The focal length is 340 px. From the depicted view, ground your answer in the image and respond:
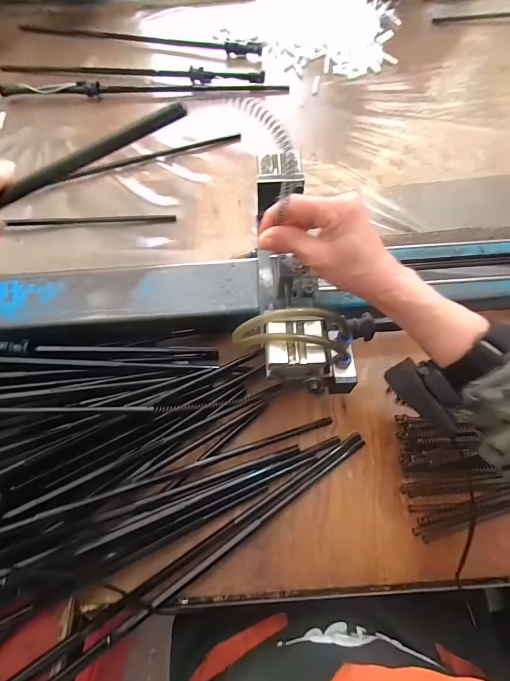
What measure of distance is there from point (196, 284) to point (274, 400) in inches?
7.09

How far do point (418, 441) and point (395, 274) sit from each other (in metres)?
0.220

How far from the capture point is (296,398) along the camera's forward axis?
0.443 m

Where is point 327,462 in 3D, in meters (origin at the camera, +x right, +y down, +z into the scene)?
(0.087, 0.147, 0.407)

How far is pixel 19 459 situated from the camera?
0.385 meters

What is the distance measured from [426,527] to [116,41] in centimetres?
108.0

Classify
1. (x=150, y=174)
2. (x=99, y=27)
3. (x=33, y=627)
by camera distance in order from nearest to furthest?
(x=33, y=627)
(x=150, y=174)
(x=99, y=27)

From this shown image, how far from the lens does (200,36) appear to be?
75.5cm

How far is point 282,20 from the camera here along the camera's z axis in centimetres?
75.0

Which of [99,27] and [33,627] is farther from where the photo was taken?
[99,27]

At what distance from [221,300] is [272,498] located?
0.797 feet

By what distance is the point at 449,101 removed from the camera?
2.172 feet

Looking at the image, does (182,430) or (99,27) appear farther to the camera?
(99,27)

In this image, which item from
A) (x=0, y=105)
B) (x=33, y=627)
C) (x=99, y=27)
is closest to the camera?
(x=33, y=627)

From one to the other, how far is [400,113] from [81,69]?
2.227ft

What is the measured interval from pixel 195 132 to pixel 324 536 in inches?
27.13

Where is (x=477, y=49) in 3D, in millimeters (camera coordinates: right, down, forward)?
(475, -620, 722)

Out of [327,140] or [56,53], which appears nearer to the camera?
[327,140]

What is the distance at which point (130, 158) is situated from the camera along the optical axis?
60.8cm

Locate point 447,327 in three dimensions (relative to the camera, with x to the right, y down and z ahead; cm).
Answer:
(15.4, -1.0, 27.2)

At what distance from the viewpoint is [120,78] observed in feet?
2.296

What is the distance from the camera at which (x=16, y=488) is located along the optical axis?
36.7 centimetres

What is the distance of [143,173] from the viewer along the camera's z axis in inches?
24.19
